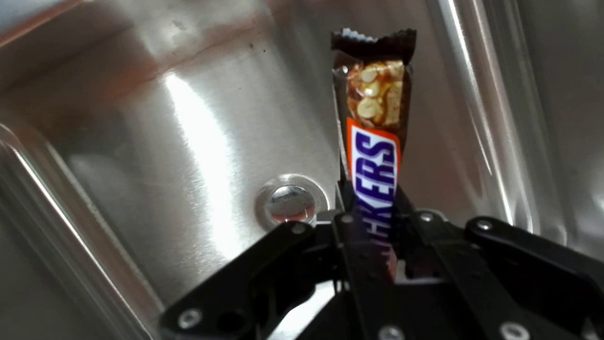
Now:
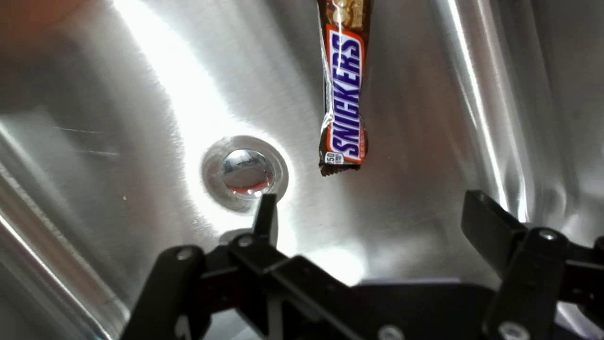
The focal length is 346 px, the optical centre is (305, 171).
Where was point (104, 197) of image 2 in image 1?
[165, 223]
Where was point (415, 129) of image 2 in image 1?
[439, 173]
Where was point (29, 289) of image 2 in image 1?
[98, 303]
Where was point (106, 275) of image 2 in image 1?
[160, 292]
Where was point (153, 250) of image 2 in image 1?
[203, 271]
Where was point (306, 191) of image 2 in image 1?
hidden
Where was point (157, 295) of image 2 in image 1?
on the gripper
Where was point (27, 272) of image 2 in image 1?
[97, 288]
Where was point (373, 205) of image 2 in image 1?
hidden
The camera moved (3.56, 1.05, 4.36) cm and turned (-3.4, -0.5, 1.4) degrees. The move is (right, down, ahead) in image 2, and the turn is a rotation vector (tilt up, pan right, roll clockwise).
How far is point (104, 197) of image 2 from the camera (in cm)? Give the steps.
Same point in image 1: (165, 223)
Lens distortion: small
With the camera's turn undone = (165, 223) rotated by (3.4, 0.5, -1.4) degrees = (171, 205)
Parallax in x = 171 - 104 = 67 px
Pixels from centre = 171 - 305 = -134 px
Depth = (focal length * move right - pixels from centre * move ahead) / parallax = (346 * 3.56 - (-134) * 4.36) / 67 = (1231.76 - (-584.24)) / 67 = 1816 / 67 = 27.1 cm
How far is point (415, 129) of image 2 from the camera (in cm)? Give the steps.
Same point in image 1: (439, 173)
Lens distortion: small
With the camera's turn undone = (439, 173) rotated by (3.4, 0.5, -1.4) degrees = (442, 149)
Parallax in x = 442 - 415 = 27 px
Pixels from centre = 442 - 305 = 137 px
Depth = (focal length * move right - pixels from centre * move ahead) / parallax = (346 * 3.56 - 137 * 4.36) / 27 = (1231.76 - 597.32) / 27 = 634.44 / 27 = 23.5 cm
